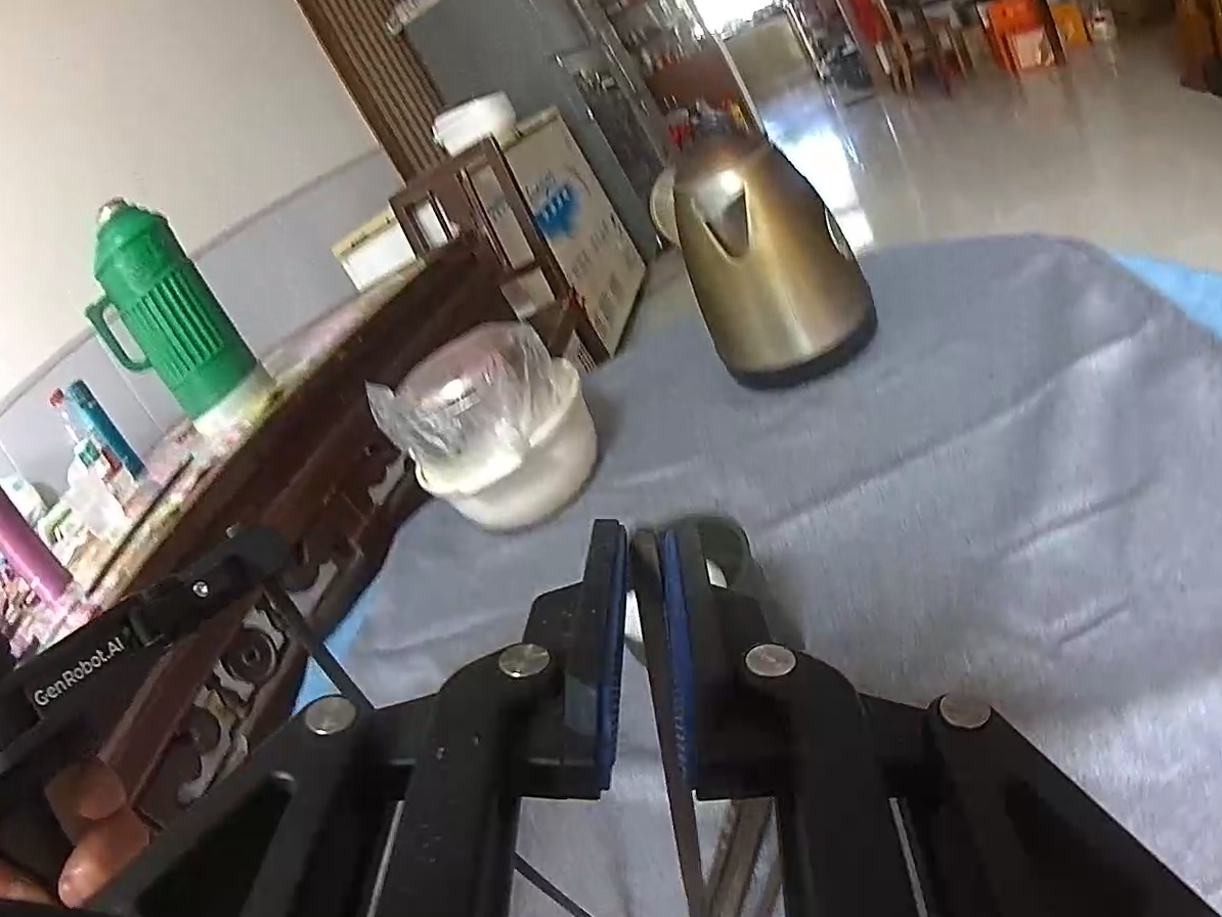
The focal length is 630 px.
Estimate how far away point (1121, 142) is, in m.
1.758
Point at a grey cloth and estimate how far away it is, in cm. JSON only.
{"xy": [1051, 503], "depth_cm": 30.4}
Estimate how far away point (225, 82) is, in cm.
164.4
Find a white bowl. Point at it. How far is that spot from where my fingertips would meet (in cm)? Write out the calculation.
Where the fingertips would meet: at (644, 546), depth ≈ 12.9 cm
White bowl: at (557, 466), depth ≈ 54.3 cm
Forward = object depth - fingertip depth = 54.3 - 12.9 = 41.4 cm
Right of the fingertips ≈ -7.2 cm
Down from the fingertips ≈ 4.5 cm
Straight-line distance = √(forward² + right² + down²) = √(41.4² + (-7.2)² + 4.5²) = 42.3 cm
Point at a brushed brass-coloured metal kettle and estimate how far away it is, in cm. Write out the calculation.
Location: (784, 295)
Edges: (719, 136), (815, 375)
Span in the image = √((815 - 719)² + (375 - 136)²) = 258 px
True span ≈ 21.8 cm
Depth = focal length × true span / span in the image = 630 × 21.8 / 258 = 53.2 cm
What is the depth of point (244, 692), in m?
0.458
